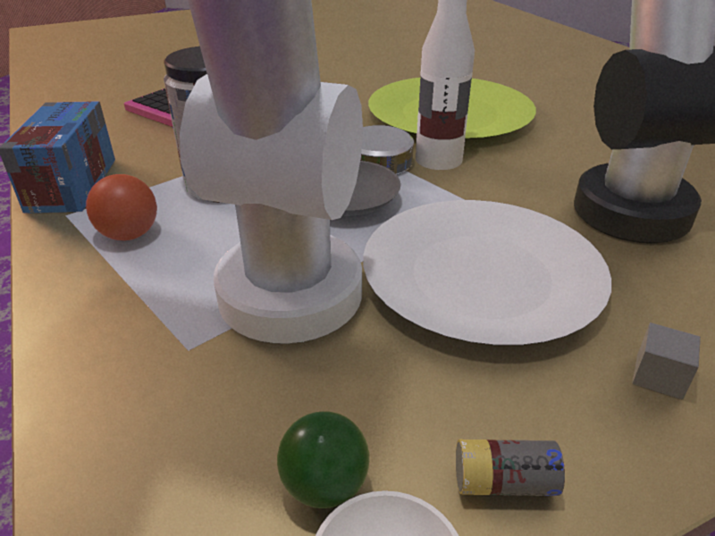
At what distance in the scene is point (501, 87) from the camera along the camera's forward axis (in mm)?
929

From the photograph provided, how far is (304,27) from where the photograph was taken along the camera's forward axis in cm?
36.4

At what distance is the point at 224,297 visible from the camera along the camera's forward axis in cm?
48.3

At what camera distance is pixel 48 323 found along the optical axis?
506 millimetres

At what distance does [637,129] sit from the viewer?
21.22 inches

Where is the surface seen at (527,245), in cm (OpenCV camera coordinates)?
(17.0, -2.3, 59.0)

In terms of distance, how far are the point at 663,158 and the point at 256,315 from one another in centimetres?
41.6

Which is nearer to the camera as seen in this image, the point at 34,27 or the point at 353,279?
the point at 353,279

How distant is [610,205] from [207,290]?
0.406 m

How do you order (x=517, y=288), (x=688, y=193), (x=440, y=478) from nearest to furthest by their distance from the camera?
(x=440, y=478) < (x=517, y=288) < (x=688, y=193)

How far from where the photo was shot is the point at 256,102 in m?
0.378

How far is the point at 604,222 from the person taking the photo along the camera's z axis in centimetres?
60.9

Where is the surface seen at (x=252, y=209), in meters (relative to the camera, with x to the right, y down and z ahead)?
(-0.079, -0.044, 0.443)

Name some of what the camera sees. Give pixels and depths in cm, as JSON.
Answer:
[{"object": "ball", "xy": [121, 207], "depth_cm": 56.6}, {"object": "can", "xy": [387, 147], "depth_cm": 70.6}, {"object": "cube", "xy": [667, 361], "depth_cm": 42.5}, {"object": "battery", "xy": [509, 467], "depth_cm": 35.6}]

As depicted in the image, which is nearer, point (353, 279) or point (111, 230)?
point (353, 279)

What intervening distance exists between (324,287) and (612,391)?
0.774ft

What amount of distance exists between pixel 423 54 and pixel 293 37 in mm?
352

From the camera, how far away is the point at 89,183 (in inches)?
26.62
